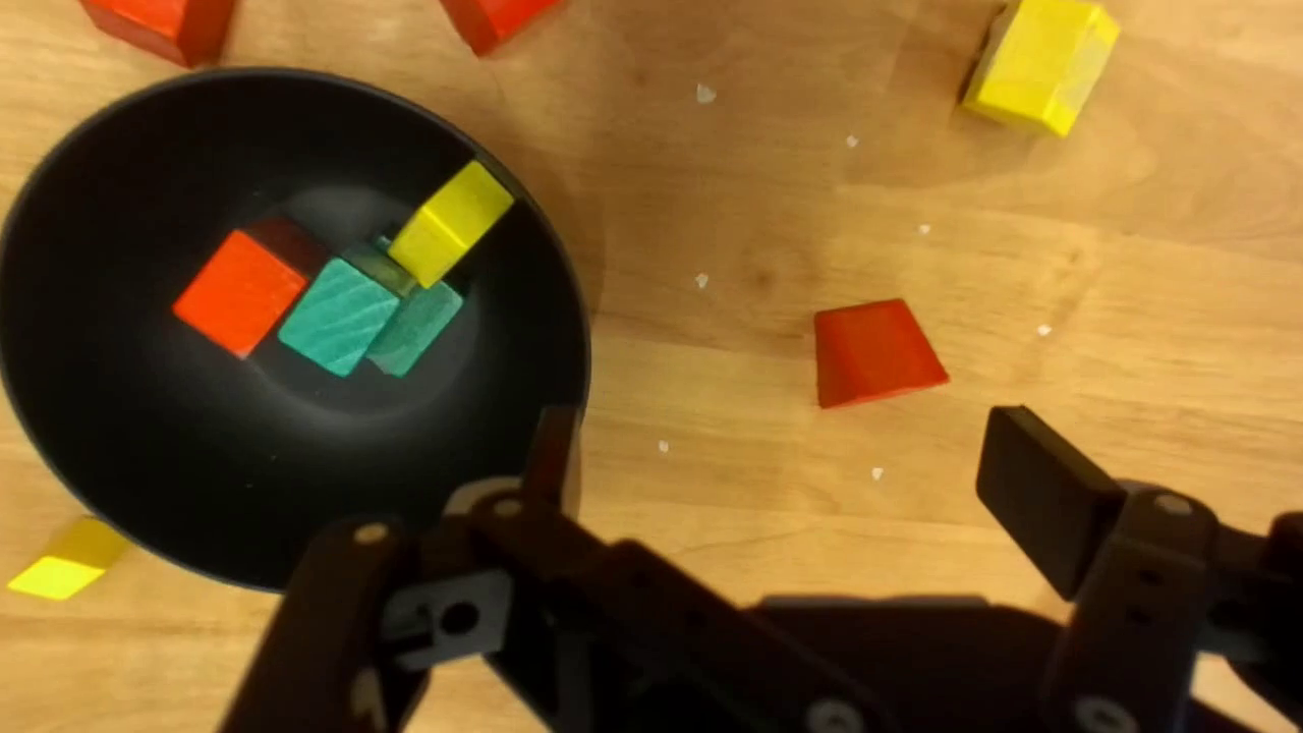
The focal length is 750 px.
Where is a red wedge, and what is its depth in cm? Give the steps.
Location: (875, 350)
Edges: (817, 361), (929, 341)
Size in pixels = √((929 - 817)² + (361 - 341)²) = 114 px
True size ≈ 4.6 cm
Distance from the camera = focal length · true size / size in pixels = 750 · 4.6 / 114 = 30.3 cm
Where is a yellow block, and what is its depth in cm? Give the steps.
Location: (453, 218)
Edges: (427, 201), (472, 246)
Size in pixels = √((472 - 427)² + (246 - 201)²) = 64 px
True size ≈ 1.8 cm
Distance from the camera = focal length · true size / size in pixels = 750 · 1.8 / 64 = 21.1 cm
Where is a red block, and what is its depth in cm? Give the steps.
Location: (239, 290)
Edges: (206, 336), (295, 226)
Size in pixels = √((295 - 206)² + (336 - 226)²) = 141 px
True size ≈ 4.9 cm
Distance from the camera = focal length · true size / size in pixels = 750 · 4.9 / 141 = 26.1 cm
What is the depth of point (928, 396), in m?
0.344
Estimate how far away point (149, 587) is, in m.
0.318
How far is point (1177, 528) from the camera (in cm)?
10.9
